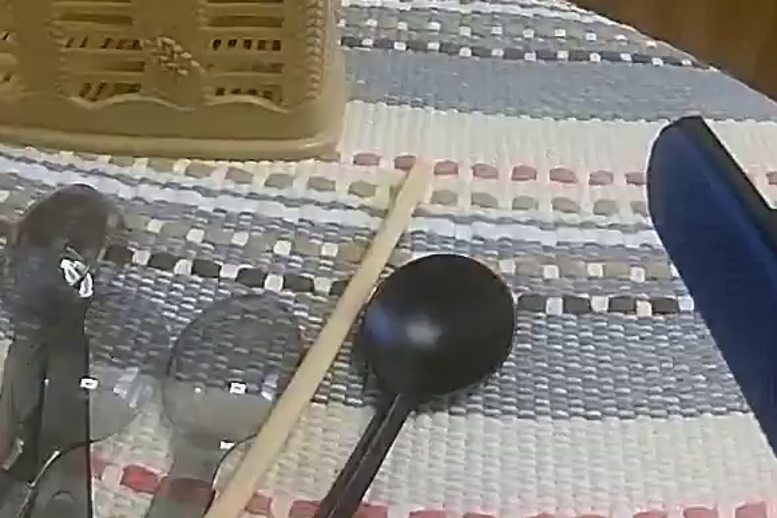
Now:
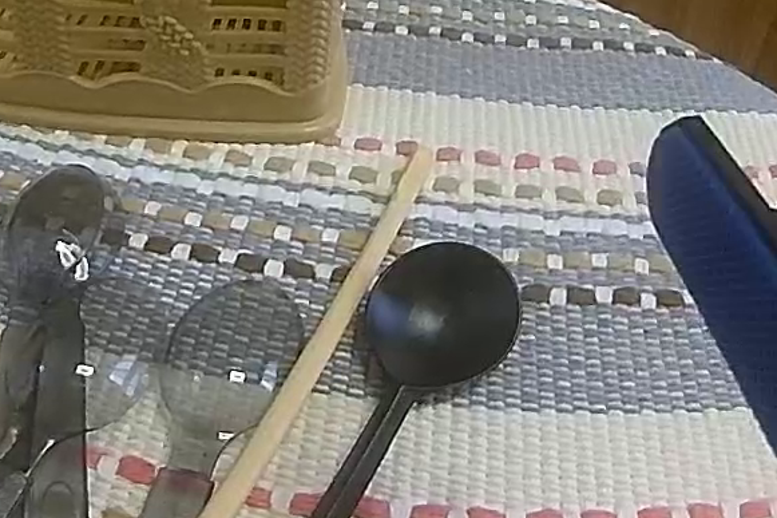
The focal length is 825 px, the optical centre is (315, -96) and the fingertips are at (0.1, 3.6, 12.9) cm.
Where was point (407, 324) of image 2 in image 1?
[404, 334]
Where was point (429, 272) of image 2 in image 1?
[426, 283]
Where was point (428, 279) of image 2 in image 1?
[425, 290]
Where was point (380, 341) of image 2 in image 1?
[378, 352]
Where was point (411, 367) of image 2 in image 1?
[408, 376]
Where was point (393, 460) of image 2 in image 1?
[391, 467]
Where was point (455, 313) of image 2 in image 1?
[451, 323]
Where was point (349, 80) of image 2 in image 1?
[348, 97]
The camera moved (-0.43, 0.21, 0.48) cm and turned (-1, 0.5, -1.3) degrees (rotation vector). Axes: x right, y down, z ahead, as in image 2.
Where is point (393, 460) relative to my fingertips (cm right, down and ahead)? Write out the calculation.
Match in image 1: (391, 467)
Lens distortion: too large to triangulate
Depth by eye: about 15.2 cm
Right of the camera: about 1.7 cm
Down from the camera: about 12.3 cm
Offset = (right, down, depth) - fingertips = (1.7, 12.3, 15.2) - (0.1, 3.6, 12.9) = (1.6, 8.7, 2.3) cm
Would closing now pinch that exact spot? no
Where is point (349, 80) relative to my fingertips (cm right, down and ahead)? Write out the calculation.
Match in image 1: (348, 97)
Lens distortion: too large to triangulate
Depth by eye: about 28.5 cm
Right of the camera = (x - centre x) * depth / focal length = (349 - 315) * 28.5 / 825 = 1.2 cm
Down from the camera = (y - centre y) * depth / focal length = (80 - (-96)) * 28.5 / 825 = 6.1 cm
Offset = (right, down, depth) - fingertips = (1.2, 6.1, 28.5) - (0.1, 3.6, 12.9) = (1.1, 2.5, 15.6) cm
Would closing now pinch that exact spot? no
